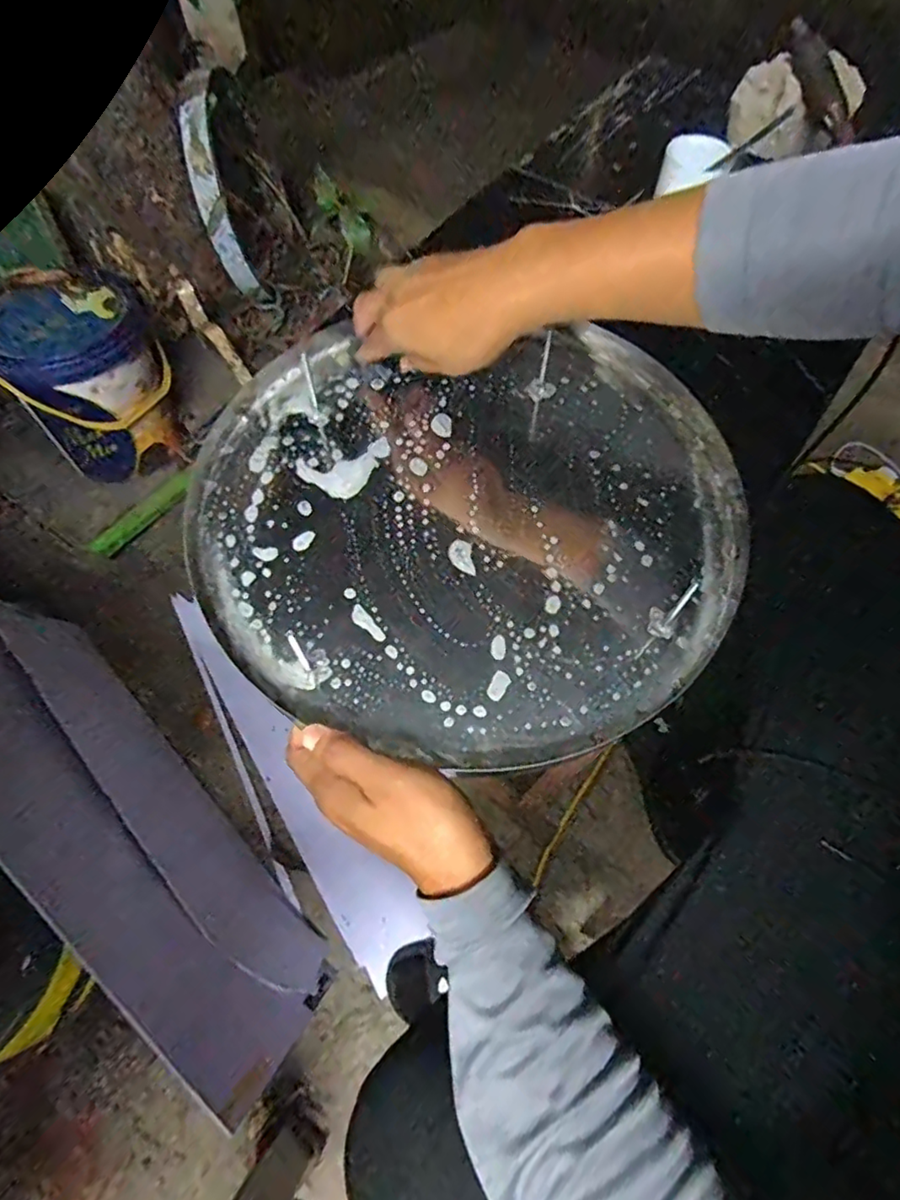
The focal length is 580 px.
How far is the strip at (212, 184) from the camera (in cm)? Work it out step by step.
Edges: (191, 72), (242, 294)
True size ≈ 37.0 cm
Size in the image = sqrt((242 - 191)^2 + (294 - 72)^2) = 228 px
Depth = focal length * true size / size in the image = 580 * 37.0 / 228 = 94.1 cm
